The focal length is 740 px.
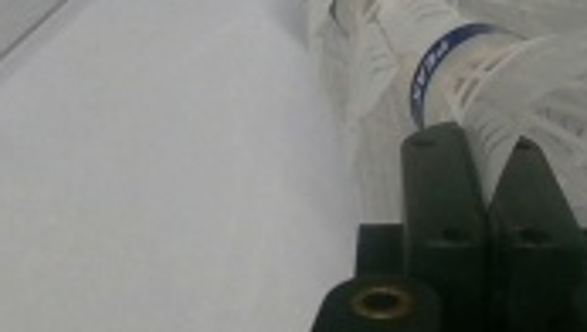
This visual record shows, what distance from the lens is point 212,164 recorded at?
191mm

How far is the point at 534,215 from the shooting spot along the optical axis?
8.0cm

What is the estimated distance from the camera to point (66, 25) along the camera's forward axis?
0.242 metres

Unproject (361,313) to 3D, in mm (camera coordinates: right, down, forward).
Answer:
(7, 14, 71)

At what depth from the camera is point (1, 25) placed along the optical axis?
25.5 cm

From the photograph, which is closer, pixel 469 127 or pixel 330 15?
pixel 469 127

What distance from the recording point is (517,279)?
7.4 cm

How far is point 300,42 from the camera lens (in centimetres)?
19.8

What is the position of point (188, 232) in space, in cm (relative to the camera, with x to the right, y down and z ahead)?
(-2.5, 1.6, 18.5)

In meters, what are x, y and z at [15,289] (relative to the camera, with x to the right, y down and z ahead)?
(-0.070, 0.032, 0.200)

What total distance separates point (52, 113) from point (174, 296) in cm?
7.8

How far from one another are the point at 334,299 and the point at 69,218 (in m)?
0.144

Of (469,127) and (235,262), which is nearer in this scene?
(469,127)

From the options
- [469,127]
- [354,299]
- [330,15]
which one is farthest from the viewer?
[330,15]

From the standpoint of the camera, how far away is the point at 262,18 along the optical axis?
208mm

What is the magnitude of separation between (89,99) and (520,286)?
17.1cm

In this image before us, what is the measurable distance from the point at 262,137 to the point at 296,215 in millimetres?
25

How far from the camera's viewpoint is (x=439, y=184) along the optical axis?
8.9 centimetres

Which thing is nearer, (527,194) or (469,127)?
(527,194)

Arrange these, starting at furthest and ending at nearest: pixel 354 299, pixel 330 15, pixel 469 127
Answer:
1. pixel 330 15
2. pixel 469 127
3. pixel 354 299

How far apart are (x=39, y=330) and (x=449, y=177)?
0.134 metres

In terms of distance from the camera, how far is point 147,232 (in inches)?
7.50
